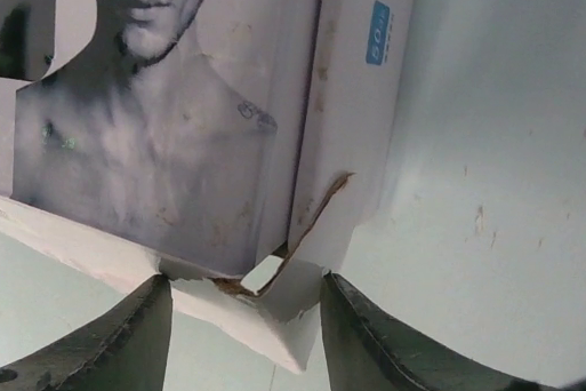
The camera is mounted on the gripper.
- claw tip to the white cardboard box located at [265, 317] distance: 25mm
